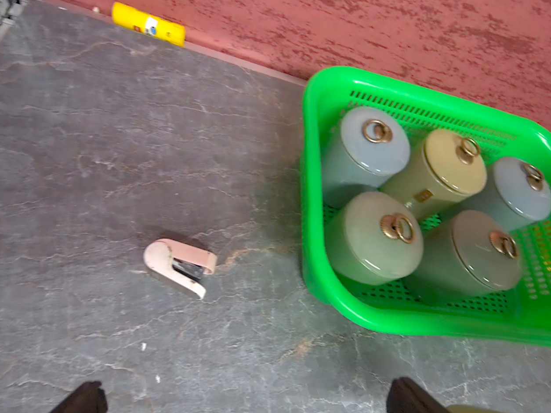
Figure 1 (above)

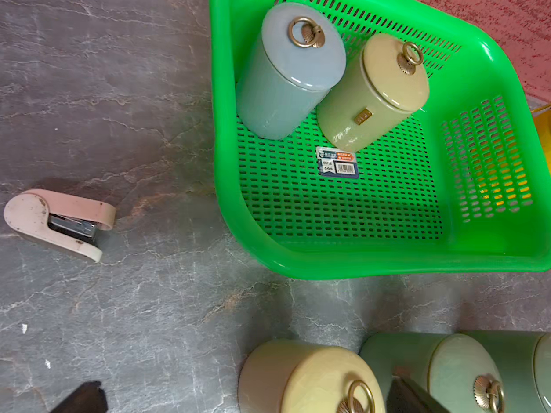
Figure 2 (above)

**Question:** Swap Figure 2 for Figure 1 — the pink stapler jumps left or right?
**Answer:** right

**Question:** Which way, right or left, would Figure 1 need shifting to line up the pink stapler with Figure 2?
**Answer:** left

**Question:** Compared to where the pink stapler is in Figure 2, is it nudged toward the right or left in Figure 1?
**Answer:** right

